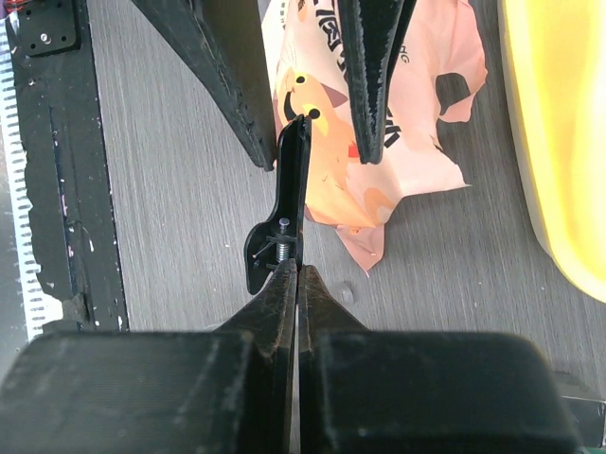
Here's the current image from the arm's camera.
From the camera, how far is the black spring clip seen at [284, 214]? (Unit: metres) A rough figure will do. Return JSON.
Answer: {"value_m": 0.15}
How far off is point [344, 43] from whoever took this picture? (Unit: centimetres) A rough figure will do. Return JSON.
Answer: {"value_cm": 10}
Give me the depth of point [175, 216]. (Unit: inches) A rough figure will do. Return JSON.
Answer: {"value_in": 16}
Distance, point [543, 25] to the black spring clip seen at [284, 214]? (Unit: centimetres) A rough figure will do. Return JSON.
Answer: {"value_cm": 26}
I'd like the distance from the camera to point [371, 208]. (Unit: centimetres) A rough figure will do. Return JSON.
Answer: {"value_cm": 25}
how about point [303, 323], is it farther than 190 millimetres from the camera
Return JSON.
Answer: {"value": false}
